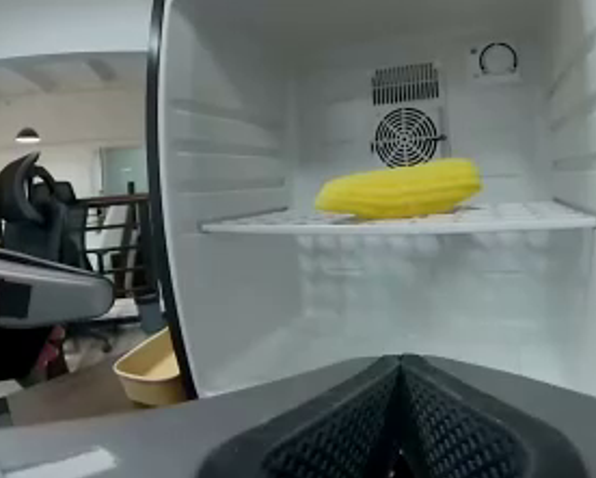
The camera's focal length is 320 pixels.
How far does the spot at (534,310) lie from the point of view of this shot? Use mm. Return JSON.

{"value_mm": 339}

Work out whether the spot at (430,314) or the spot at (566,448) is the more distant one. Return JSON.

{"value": "spot at (430,314)"}

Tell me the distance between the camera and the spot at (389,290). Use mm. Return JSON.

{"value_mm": 446}

